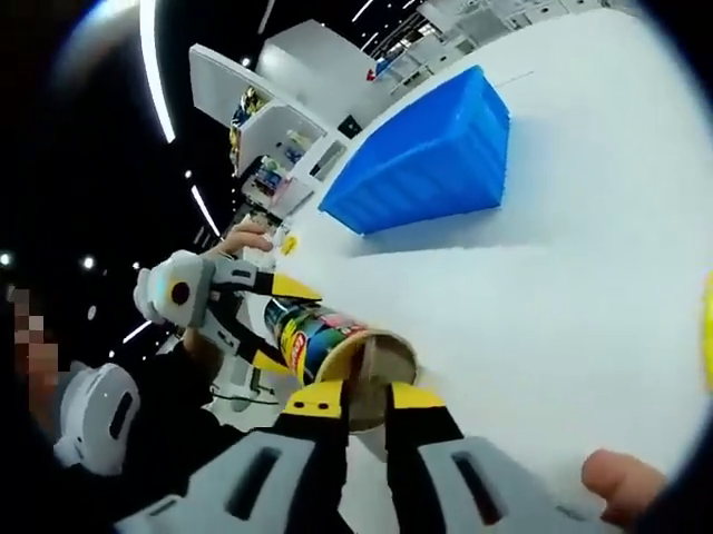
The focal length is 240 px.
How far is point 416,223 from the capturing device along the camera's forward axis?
0.244 m

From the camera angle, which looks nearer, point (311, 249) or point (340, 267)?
point (340, 267)

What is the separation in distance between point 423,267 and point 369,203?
92 millimetres

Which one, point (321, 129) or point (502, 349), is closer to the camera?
point (502, 349)

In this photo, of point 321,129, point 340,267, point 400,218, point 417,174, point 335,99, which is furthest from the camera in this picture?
point 335,99

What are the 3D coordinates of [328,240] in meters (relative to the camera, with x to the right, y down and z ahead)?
(-0.080, -0.053, 0.458)

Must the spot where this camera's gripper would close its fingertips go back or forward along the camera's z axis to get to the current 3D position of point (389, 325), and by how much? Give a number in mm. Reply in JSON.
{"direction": "forward", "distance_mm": 64}

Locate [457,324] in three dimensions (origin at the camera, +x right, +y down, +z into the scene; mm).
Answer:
(57, 37, 141)

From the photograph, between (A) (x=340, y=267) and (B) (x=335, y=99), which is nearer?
(A) (x=340, y=267)

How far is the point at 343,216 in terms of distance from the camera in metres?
0.295

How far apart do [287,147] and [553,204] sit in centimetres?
152.1

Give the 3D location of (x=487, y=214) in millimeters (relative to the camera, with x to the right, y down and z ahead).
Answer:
(95, -43, 168)

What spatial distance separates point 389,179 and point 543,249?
5.20 inches

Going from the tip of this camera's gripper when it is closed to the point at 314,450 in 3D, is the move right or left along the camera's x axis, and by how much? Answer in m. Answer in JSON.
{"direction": "left", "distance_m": 0.026}

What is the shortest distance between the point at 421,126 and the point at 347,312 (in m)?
0.265

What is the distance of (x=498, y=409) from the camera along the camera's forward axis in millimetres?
89

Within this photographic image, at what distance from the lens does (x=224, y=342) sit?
8.20 inches

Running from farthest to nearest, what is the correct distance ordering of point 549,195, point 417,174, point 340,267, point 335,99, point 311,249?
point 335,99, point 311,249, point 340,267, point 417,174, point 549,195

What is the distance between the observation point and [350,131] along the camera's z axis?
250.3cm

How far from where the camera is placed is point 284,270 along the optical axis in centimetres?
65.7

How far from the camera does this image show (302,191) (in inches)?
46.38

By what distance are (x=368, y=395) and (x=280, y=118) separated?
1.452 m

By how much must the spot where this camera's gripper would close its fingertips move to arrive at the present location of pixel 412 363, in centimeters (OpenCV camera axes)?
(1.6, 0.3, 0.6)

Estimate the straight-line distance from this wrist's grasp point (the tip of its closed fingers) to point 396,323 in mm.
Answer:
61

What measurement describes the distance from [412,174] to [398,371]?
0.141 meters

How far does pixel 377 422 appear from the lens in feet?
0.397

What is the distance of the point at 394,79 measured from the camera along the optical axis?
6.549ft
